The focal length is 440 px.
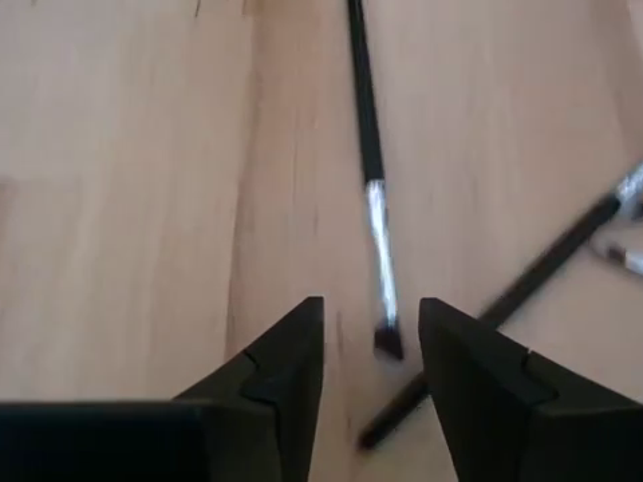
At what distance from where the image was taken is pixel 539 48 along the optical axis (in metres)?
0.150

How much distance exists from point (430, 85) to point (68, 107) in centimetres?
11.8

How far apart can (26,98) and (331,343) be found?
0.125 m

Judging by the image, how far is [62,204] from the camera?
129 millimetres

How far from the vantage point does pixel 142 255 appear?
124 millimetres

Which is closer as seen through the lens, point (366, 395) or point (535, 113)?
point (366, 395)

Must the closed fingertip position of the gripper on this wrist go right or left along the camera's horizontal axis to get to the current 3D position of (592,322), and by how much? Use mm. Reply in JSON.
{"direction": "right", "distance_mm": 62}

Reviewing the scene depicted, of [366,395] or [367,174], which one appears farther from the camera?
[367,174]

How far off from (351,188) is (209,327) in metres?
0.057

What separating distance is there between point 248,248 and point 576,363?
9.6 centimetres

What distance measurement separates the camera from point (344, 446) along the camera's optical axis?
10.7 centimetres

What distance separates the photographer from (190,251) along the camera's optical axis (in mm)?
124

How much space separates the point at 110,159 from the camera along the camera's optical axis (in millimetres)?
134

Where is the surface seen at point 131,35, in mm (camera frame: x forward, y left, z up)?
(150, 65, 71)

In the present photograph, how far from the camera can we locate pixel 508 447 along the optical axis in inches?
2.43

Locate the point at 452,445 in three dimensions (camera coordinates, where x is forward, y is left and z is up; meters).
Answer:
(0.084, -0.026, -0.040)

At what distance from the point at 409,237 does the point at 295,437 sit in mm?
71

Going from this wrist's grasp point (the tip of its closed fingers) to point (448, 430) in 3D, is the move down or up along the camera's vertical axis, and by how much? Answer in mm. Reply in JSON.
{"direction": "down", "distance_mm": 18}

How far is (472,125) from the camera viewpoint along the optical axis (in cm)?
13.9

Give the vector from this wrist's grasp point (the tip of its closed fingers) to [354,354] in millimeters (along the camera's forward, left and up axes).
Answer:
(6, 5, -10)

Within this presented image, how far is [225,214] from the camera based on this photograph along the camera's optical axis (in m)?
0.128

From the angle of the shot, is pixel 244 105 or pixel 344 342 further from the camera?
pixel 244 105

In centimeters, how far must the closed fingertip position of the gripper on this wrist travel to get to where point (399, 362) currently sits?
1.5

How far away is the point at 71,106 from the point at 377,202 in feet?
0.336

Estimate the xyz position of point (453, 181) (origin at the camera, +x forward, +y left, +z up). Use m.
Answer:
(0.132, -0.041, 0.018)
